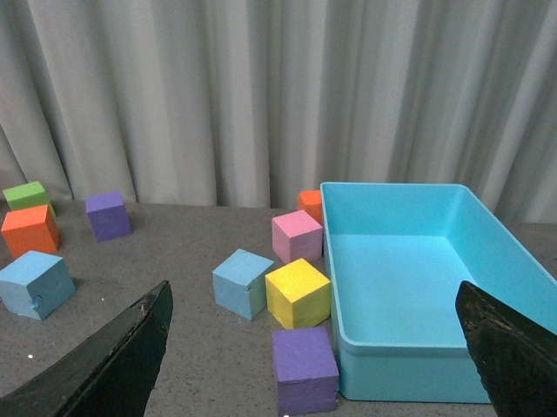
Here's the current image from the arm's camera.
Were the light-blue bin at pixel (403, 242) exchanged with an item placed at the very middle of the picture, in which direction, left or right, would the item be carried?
right
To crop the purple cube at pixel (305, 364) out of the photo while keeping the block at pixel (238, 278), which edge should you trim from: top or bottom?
bottom
